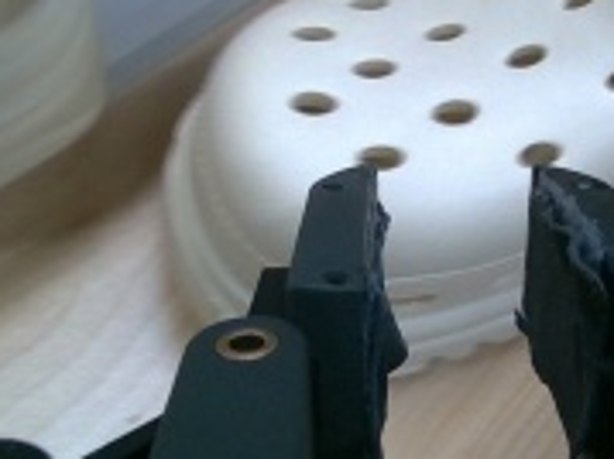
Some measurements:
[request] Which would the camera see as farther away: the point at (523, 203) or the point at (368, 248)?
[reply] The point at (523, 203) sits farther back.
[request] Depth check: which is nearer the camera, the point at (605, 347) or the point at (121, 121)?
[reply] The nearer one is the point at (605, 347).
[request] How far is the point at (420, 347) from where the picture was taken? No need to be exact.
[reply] 187 mm or so.
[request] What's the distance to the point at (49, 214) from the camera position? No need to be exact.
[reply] Somewhere near 214 mm.
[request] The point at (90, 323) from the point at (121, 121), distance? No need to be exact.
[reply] ~66 mm
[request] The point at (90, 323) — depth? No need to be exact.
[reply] 201 mm, roughly.
